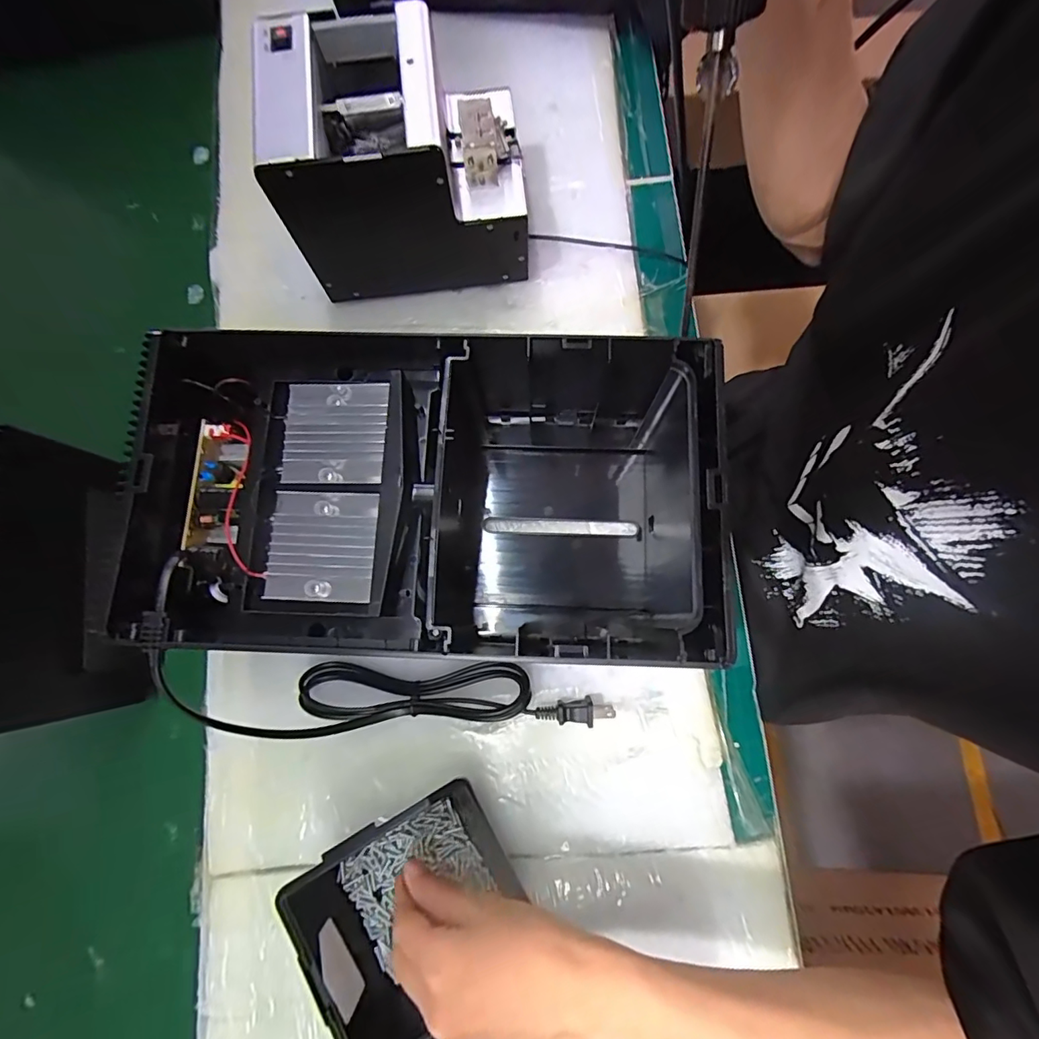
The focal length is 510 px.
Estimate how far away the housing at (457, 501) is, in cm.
35.6
